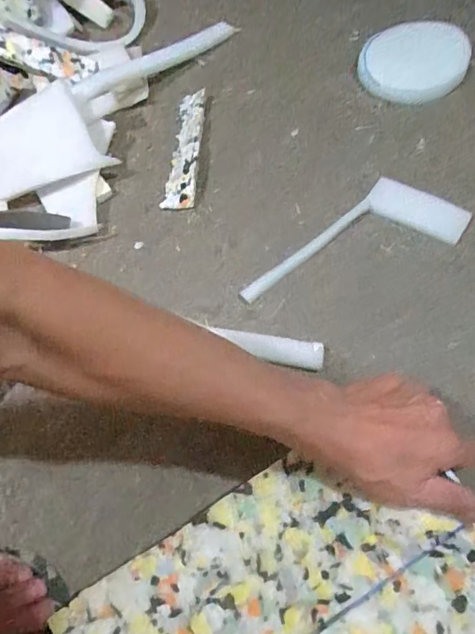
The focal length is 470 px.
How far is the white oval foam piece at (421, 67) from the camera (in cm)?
63.7
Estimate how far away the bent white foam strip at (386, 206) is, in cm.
53.2
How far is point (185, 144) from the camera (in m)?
0.587
